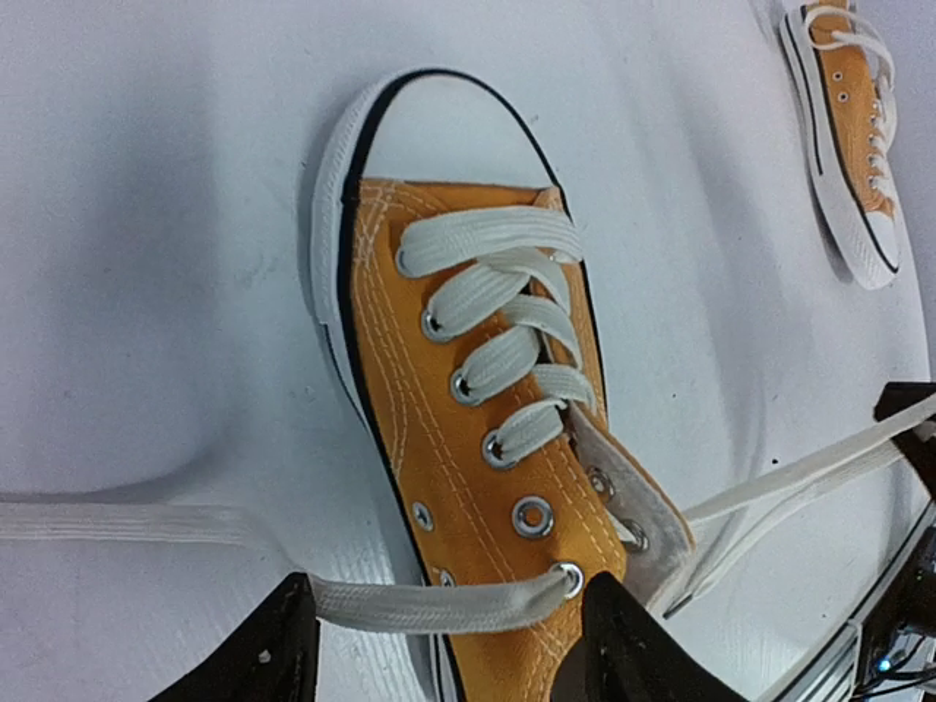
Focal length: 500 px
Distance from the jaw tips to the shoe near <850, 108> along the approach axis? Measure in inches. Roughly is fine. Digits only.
9

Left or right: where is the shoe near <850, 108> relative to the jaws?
right

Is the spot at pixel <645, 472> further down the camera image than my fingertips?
no

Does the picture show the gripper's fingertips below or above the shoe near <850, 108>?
below

